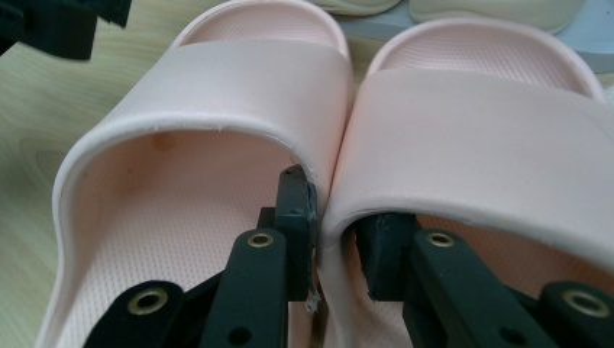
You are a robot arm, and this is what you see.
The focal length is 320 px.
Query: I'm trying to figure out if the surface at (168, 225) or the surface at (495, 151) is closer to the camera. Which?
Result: surface at (495, 151)
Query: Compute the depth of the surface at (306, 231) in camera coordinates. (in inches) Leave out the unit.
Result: 3.0
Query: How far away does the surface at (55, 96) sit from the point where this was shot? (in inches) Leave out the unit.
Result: 10.4
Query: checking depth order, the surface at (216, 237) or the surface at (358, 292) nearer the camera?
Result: surface at (358, 292)
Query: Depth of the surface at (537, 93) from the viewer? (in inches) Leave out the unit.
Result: 3.9
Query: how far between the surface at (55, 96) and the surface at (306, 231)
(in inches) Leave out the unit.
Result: 11.6
